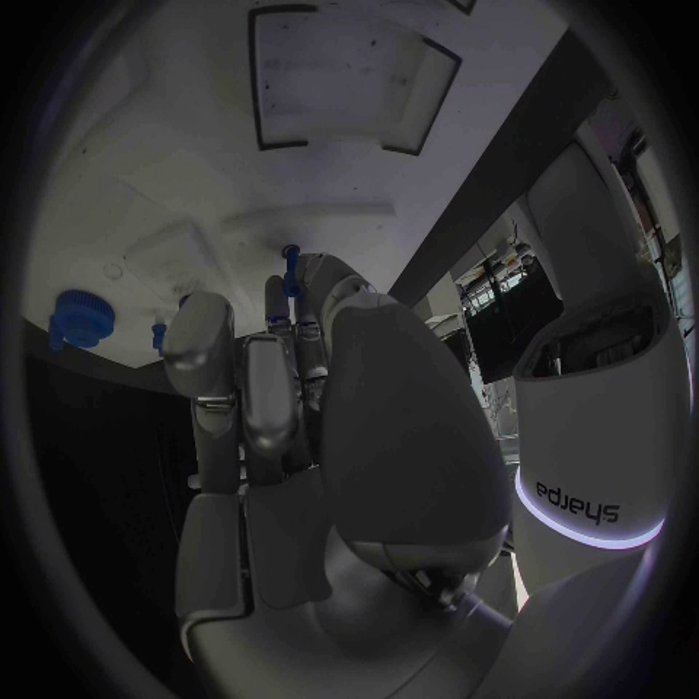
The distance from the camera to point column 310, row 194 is 0.096 m.
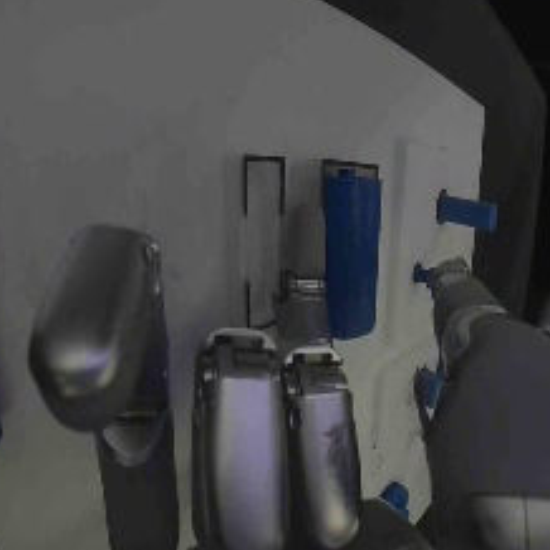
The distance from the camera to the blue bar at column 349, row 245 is 0.142 m.
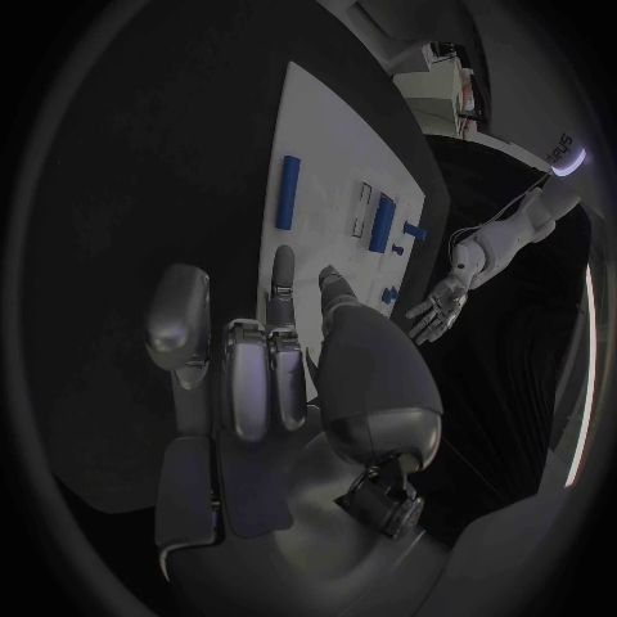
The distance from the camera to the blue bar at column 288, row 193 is 0.130 m.
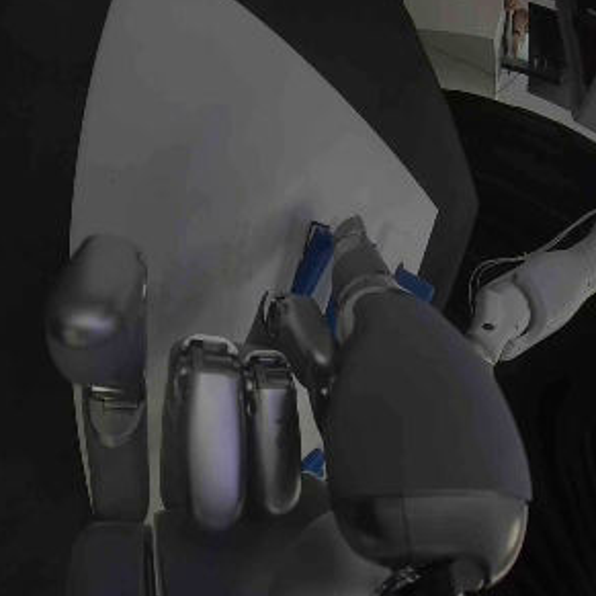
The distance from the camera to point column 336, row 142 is 0.167 m.
